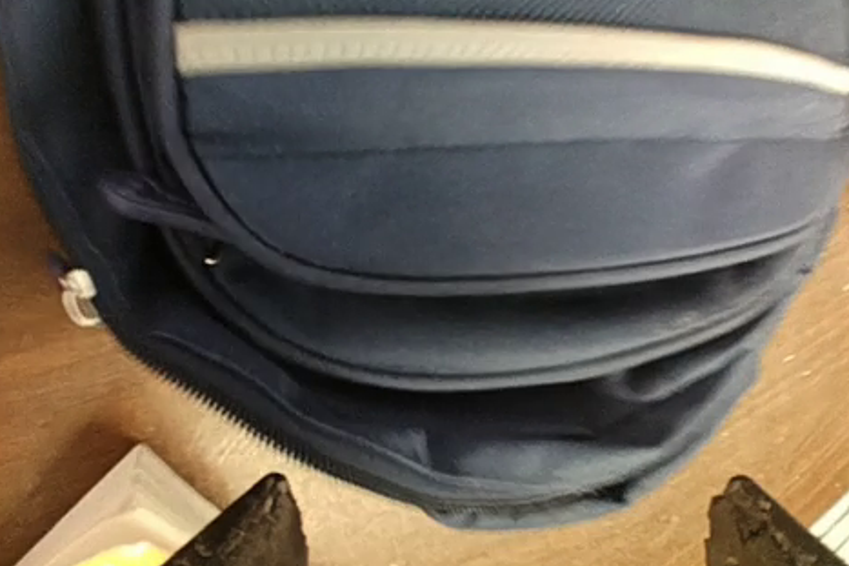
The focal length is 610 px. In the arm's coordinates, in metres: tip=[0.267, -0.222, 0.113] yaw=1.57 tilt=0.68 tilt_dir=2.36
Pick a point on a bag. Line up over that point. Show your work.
Bag: pixel (426, 60)
Where the gripper would land: (417, 439)
Gap right in the image ≈ 0.000 m
Gap up in the image ≈ 0.083 m
Image right, in the arm's axes = (cos(yaw), sin(yaw)) = (cos(1.57), sin(1.57)) = (0.001, 1.000)
Image up, in the arm's axes = (-sin(yaw), cos(yaw)) = (-1.000, 0.001)
Move = gap right * image right + gap up * image up = 0.000 * (0.001, 1.000) + 0.083 * (-1.000, 0.001) = (-0.083, 0.000) m
Goal = tip + move = (0.267, -0.222) + (-0.083, 0.000) = (0.184, -0.222) m
Length of the move = sqrt((-0.083)^2 + 0.000^2) = 0.083 m
Lined up before moving (within 0.02 m)? 0.083 >= 0.02, so no
